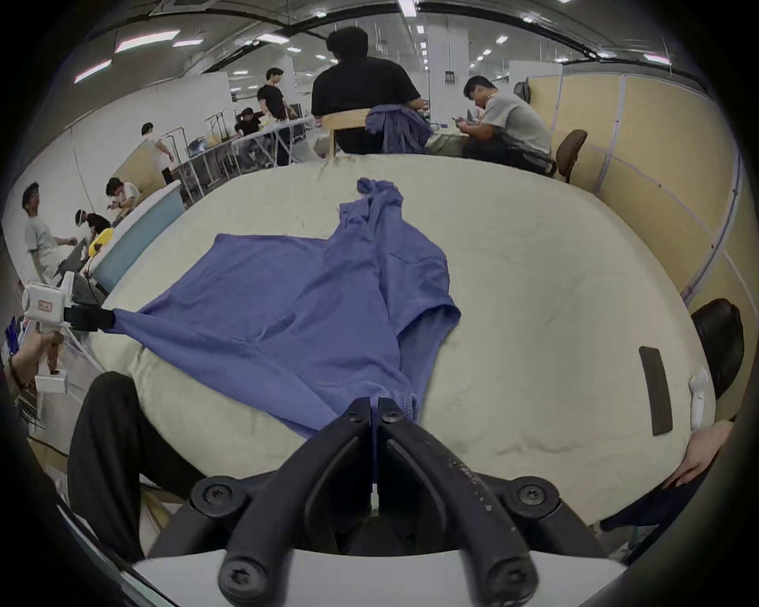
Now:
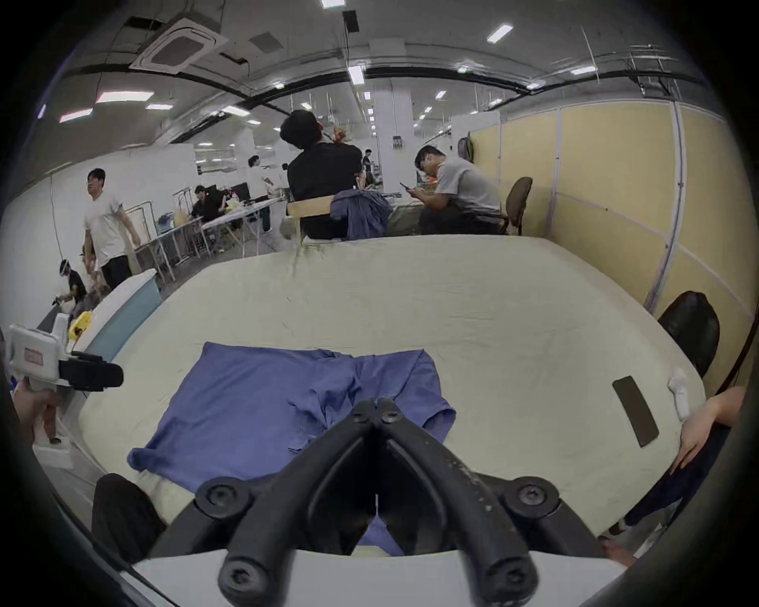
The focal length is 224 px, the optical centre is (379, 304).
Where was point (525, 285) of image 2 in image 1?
[563, 222]
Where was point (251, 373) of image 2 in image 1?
[253, 258]
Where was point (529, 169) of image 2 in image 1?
[585, 125]
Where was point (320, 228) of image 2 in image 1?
[354, 143]
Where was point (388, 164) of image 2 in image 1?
[438, 98]
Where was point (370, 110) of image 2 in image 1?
[423, 44]
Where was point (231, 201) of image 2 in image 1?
[264, 118]
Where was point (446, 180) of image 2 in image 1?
[494, 112]
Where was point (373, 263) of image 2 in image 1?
[403, 173]
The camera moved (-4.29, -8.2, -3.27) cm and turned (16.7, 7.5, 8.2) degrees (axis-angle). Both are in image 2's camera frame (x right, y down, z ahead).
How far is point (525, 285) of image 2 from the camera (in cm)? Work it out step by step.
Same point in image 1: (563, 222)
Lens distortion: too large to triangulate
Estimated depth ≈ 59.4 cm
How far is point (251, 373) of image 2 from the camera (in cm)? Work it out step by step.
Same point in image 1: (253, 258)
Lens distortion: too large to triangulate
Estimated depth ≈ 40.8 cm
